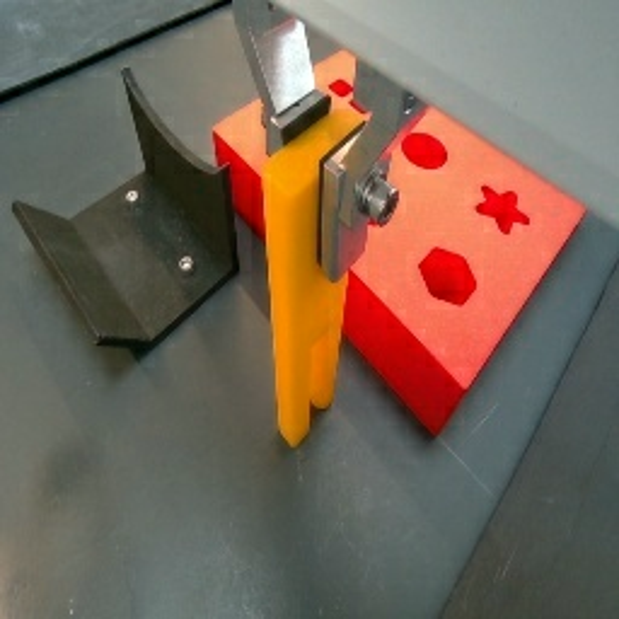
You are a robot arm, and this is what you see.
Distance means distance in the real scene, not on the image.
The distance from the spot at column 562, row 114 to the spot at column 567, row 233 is 24.4 cm.
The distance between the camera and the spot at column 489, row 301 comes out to 22.8 cm.
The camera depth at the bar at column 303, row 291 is 15.6 cm.
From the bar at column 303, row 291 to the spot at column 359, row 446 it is 11.1 cm.
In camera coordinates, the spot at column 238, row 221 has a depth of 31.8 cm.
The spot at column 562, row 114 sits 6.1 cm from the camera.
